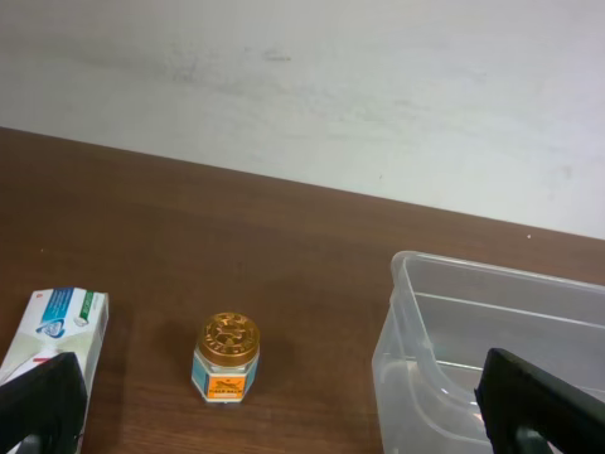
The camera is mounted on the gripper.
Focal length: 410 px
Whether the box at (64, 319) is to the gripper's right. nope
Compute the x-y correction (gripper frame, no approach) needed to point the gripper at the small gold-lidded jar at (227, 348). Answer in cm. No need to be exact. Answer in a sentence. In the tool frame, pointing the fingers straight at the small gold-lidded jar at (227, 348) calls for a shift of 4 cm to the left and 11 cm down.
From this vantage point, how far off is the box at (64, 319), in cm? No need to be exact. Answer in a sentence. In this image, the depth of the box at (64, 319) is roughly 27 cm.
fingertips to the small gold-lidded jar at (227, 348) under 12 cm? nope
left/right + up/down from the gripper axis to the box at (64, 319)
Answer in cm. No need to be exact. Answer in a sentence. In the gripper frame, pointing the fingers straight at the box at (64, 319) calls for a shift of 15 cm to the left and 10 cm down.
